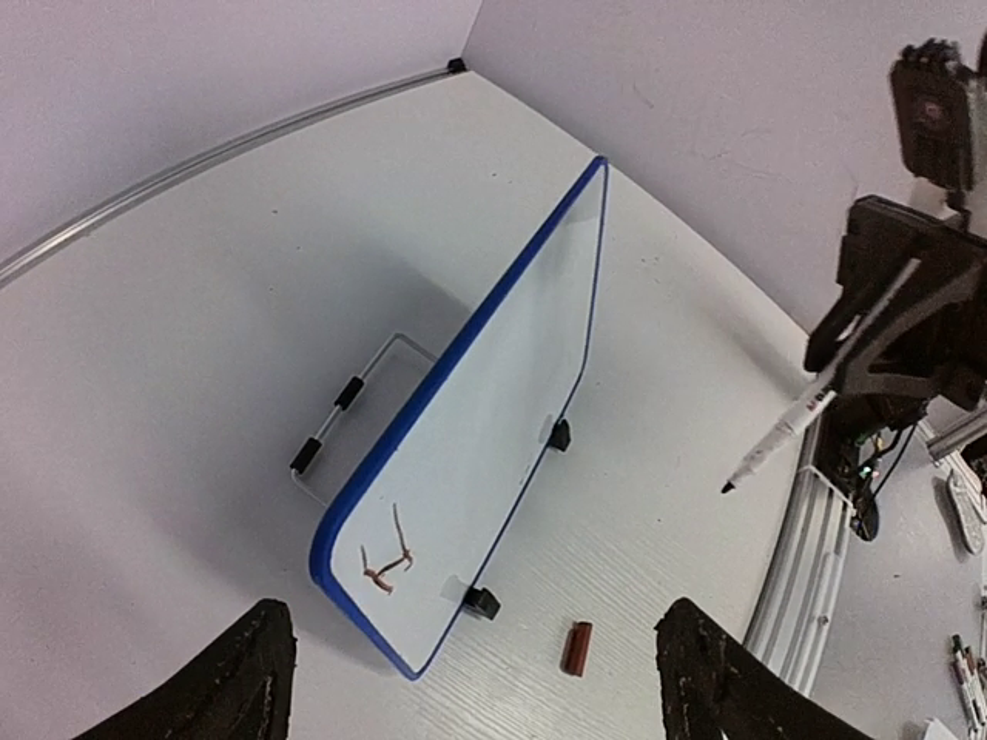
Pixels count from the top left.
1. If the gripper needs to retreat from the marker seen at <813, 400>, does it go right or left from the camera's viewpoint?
left
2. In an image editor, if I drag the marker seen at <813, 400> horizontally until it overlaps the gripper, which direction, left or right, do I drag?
left
